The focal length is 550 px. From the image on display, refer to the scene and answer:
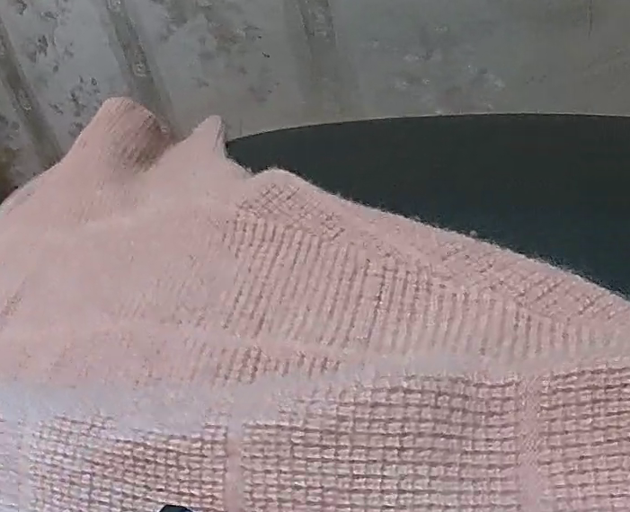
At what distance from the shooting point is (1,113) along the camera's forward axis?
529 mm

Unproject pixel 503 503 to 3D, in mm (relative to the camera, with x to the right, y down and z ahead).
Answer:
(35, 47, 94)

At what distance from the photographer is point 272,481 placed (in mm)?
110

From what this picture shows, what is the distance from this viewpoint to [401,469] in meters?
0.104

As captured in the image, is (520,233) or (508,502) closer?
(508,502)

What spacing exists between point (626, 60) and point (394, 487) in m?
0.328

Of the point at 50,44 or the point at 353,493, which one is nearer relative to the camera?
the point at 353,493

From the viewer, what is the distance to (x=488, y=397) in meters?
0.107

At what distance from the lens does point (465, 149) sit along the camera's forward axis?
0.704 ft

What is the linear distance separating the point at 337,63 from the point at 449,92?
82mm

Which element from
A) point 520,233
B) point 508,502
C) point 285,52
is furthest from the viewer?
point 285,52

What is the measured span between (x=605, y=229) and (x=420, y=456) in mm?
103

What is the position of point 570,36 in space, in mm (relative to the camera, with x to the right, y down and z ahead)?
(155, -149, 313)

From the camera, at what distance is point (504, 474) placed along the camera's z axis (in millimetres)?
98

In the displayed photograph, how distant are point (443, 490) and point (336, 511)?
0.072ft

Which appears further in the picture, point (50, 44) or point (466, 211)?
point (50, 44)

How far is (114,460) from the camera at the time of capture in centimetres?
12.3

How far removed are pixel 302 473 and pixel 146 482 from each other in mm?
39

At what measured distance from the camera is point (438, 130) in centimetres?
23.2

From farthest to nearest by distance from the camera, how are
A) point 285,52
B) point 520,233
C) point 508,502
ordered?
point 285,52, point 520,233, point 508,502

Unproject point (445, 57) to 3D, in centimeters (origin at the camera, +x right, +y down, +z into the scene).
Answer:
(8.2, -13.6, 35.2)

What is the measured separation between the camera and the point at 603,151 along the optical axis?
0.634ft
